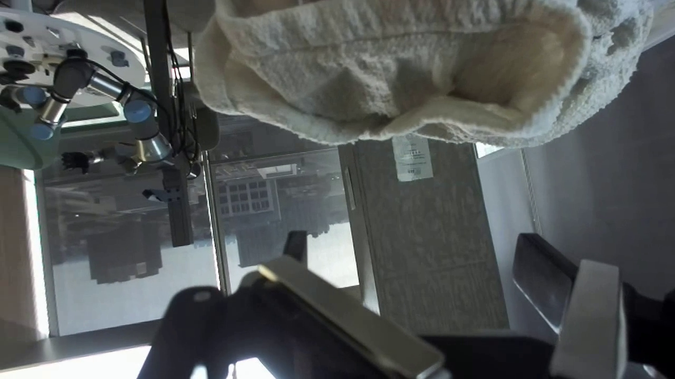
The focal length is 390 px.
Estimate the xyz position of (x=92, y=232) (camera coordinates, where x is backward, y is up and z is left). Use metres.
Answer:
(-3.403, -0.359, 2.172)

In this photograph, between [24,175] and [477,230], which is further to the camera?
[24,175]

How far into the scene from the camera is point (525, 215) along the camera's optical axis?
297.0 centimetres

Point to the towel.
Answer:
(395,69)

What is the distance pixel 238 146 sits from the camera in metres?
3.719

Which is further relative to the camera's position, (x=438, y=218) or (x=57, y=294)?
(x=57, y=294)

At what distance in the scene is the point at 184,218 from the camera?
170.6 cm

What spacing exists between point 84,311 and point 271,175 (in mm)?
1971

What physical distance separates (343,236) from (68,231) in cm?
241.8

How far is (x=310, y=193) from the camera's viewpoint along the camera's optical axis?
3.750 metres

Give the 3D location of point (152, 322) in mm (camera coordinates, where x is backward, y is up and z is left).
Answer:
(-3326, -1131, 1607)

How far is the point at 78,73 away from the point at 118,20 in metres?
1.771

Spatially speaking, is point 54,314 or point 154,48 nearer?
point 154,48

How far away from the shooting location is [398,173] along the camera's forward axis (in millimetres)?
2406

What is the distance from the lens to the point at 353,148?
2415 millimetres

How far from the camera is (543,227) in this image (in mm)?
2790

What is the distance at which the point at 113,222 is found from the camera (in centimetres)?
343.3

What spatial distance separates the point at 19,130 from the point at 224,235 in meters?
1.730
